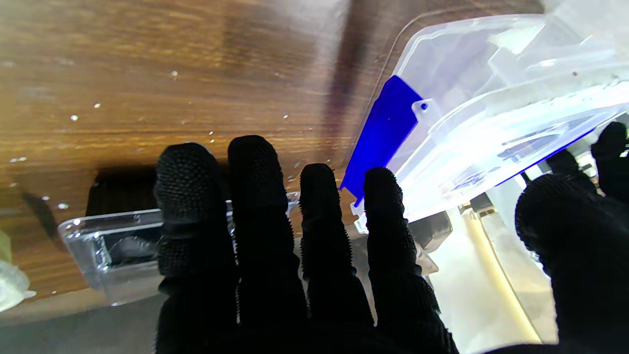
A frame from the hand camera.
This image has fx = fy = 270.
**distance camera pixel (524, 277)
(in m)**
0.861

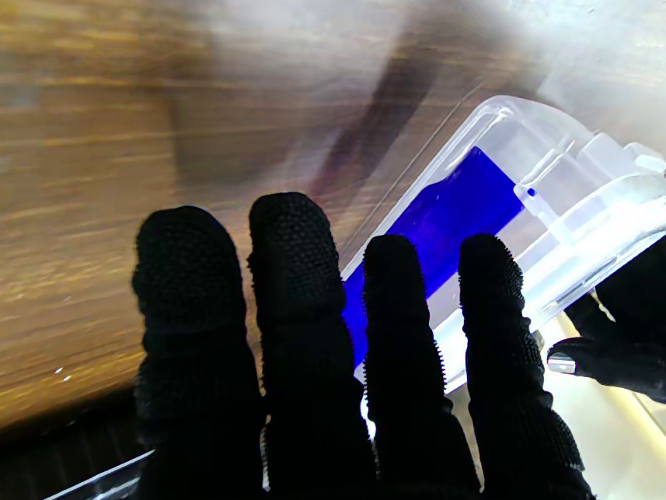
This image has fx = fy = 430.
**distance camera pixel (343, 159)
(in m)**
0.151

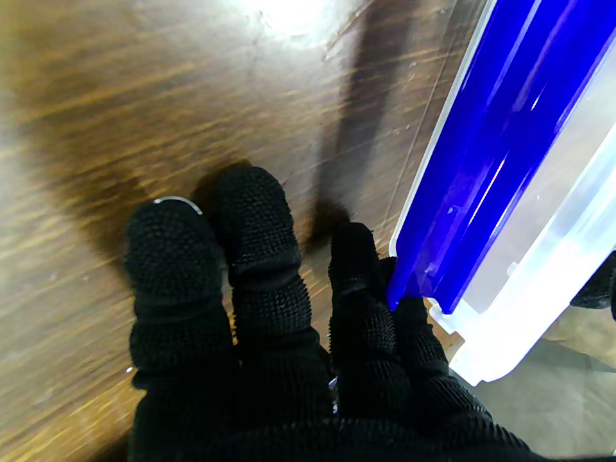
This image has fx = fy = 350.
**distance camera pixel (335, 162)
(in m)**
0.114

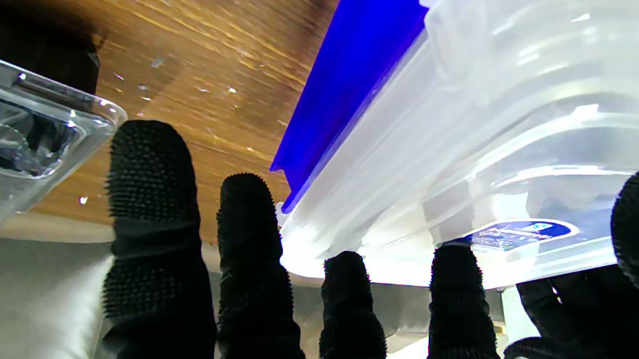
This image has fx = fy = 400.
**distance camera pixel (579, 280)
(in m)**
0.231

